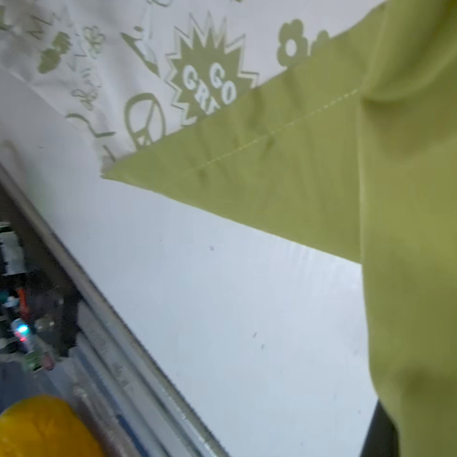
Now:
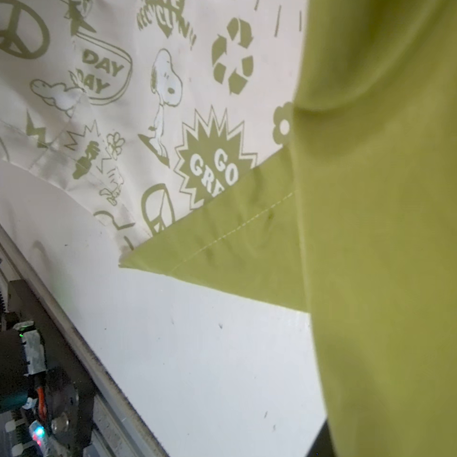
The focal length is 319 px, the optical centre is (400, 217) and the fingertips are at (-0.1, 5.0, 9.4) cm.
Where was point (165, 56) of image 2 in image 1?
out of view
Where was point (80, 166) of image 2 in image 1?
[47, 59]
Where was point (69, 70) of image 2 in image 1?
out of view
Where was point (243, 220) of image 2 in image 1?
[240, 143]
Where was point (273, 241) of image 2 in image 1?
[271, 169]
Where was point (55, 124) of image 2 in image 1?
[16, 4]
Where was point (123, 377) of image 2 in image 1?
[108, 287]
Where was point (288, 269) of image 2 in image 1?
[286, 199]
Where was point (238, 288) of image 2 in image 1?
[232, 213]
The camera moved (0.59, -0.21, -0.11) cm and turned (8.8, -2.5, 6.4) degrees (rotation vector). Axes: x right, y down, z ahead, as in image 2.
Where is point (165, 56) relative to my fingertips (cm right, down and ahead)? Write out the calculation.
Match in image 1: out of view, so can't triangulate
Depth ≈ 15.6 cm
Right of the camera ≈ -11.6 cm
Down from the camera ≈ -7.4 cm
Offset = (right, down, depth) − fingertips = (-11.6, -7.4, 15.6) − (-0.1, 5.0, 9.4) = (-11.5, -12.4, 6.2) cm
Is that point where the fingertips would close? no
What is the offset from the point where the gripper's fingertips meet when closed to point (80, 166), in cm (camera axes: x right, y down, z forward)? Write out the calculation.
Match in image 1: (47, 59)
Lens distortion: small, but non-square pixels can throw off triangulation
Depth ≈ 21.2 cm
Right of the camera ≈ -21.4 cm
Down from the camera ≈ -3.2 cm
Offset = (right, down, depth) − fingertips = (-21.4, -3.2, 21.2) − (-0.1, 5.0, 9.4) = (-21.3, -8.2, 11.8) cm
Is that point where the fingertips would close? no
